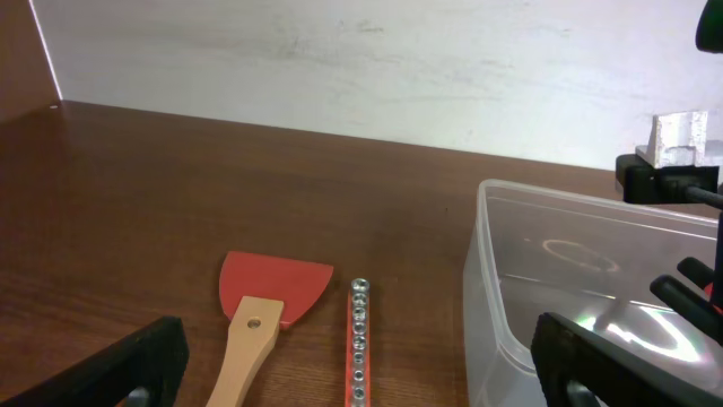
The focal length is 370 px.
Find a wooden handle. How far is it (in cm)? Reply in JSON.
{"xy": [254, 322], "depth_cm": 27.5}
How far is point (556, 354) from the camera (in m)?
0.085
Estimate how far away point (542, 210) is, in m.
0.328
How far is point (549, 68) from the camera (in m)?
0.544
